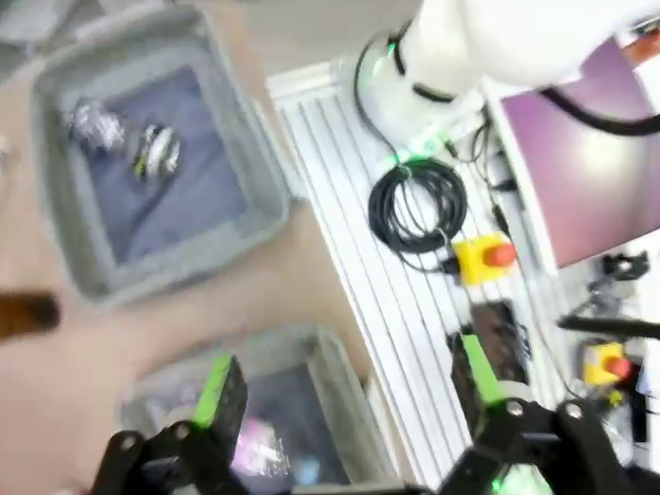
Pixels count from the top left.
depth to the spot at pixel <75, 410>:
34.7 cm
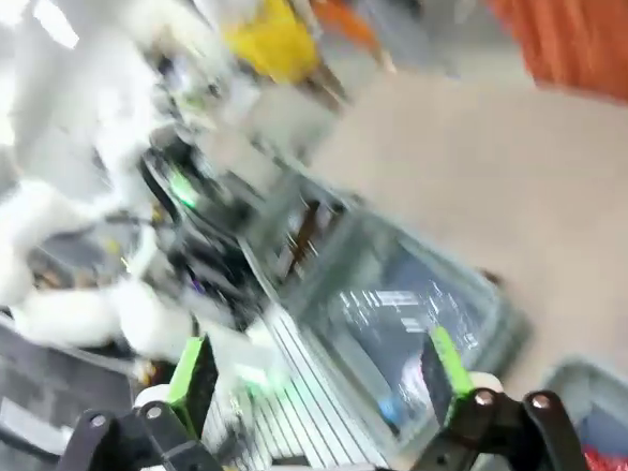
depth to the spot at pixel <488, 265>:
49.4 cm
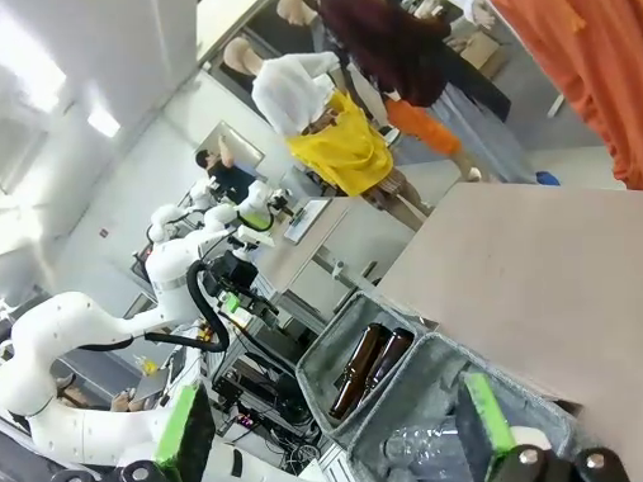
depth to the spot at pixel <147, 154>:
478.9 cm
